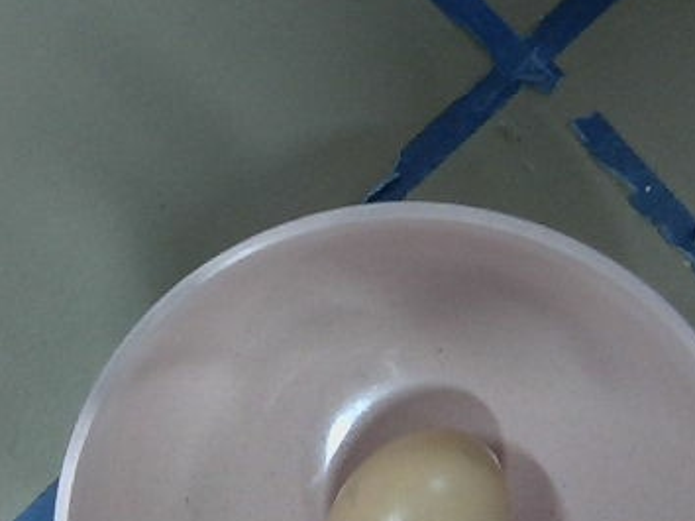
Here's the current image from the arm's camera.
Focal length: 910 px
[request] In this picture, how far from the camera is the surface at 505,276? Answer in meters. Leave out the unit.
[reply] 0.209
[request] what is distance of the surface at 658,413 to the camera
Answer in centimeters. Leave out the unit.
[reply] 21.0
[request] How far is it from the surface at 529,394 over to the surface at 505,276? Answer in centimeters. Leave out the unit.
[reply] 4.9
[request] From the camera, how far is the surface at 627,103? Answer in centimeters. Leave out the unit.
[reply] 24.7
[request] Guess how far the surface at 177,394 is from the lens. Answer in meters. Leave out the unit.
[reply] 0.217
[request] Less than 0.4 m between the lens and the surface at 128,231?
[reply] Yes
